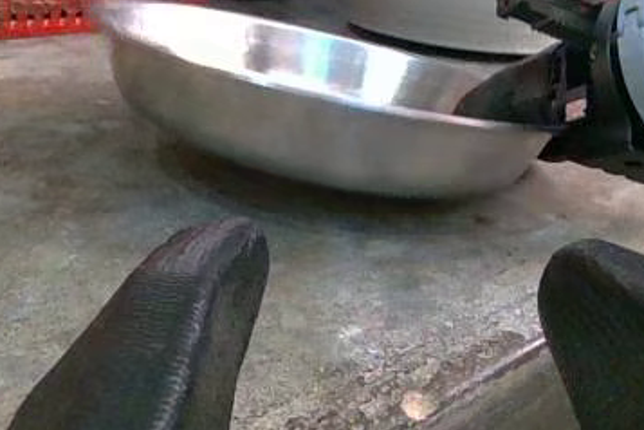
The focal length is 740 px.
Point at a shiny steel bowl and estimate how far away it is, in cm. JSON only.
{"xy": [280, 98], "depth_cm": 21.2}
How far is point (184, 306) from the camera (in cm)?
7.3
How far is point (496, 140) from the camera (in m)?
0.22
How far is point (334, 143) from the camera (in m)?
0.22
